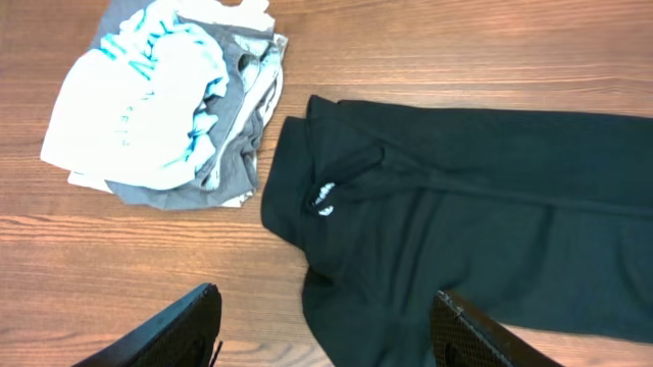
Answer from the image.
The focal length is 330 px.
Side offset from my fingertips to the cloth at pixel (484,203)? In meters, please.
right 0.217
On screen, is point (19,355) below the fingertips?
yes
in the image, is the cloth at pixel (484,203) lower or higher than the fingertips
higher
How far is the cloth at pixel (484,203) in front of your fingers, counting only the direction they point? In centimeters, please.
33.0
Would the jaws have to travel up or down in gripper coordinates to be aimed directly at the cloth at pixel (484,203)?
down
